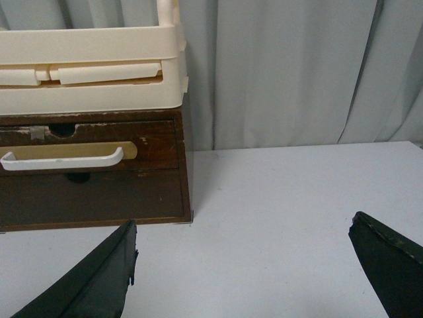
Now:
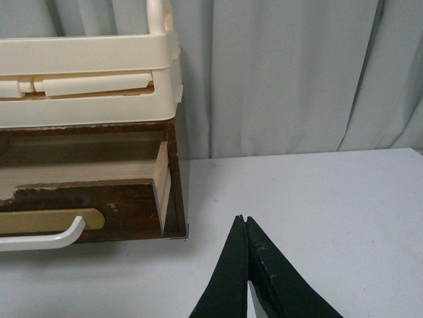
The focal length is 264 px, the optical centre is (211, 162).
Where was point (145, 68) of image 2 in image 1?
[155, 58]
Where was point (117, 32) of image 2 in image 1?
[125, 26]
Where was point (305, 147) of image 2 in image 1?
[305, 140]
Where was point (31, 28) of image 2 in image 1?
[43, 22]
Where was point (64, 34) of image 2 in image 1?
[74, 27]
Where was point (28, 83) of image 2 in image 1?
[44, 72]
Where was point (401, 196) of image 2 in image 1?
[398, 186]
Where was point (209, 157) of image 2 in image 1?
[213, 148]
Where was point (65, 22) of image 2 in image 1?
[74, 16]
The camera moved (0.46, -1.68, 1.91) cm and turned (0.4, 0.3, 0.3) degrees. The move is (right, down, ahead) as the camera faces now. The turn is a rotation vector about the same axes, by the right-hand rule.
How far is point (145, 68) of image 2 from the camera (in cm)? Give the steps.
In image 1: (155, 58)
Lens distortion: small
Without the rotation = (155, 58) rotated by (-0.4, -0.3, -0.3) degrees = (153, 60)
Disparity in x = 153 - 145 = 8 px, too small to triangulate
Depth ~ 30.7 cm
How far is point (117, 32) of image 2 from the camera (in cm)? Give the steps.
In image 1: (125, 26)
Lens distortion: small
Without the rotation = (125, 26) rotated by (-0.4, -0.3, -0.3) degrees = (123, 29)
Disparity in x = 123 - 117 = 6 px, too small to triangulate
Depth ~ 48.2 cm
